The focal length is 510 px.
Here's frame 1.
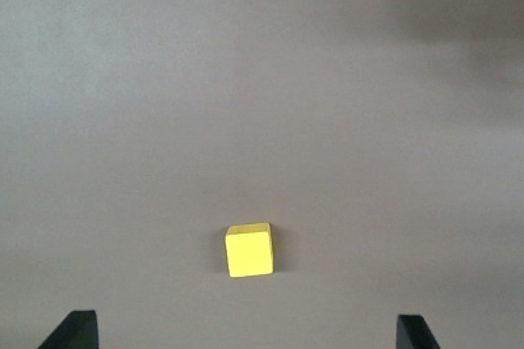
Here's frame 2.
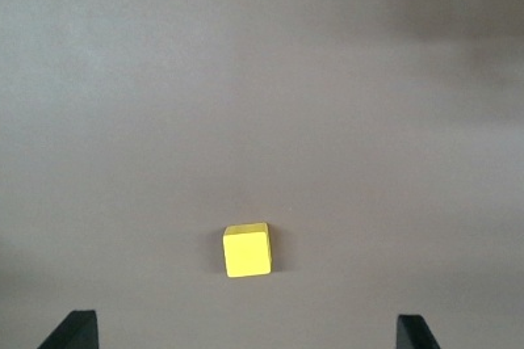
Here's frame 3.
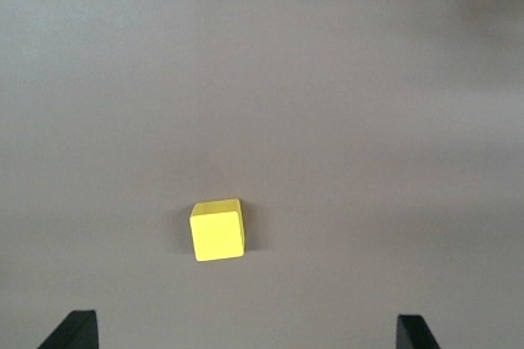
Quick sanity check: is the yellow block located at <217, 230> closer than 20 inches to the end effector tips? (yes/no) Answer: Yes
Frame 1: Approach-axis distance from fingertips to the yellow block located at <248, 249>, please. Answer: Around 15.8 inches
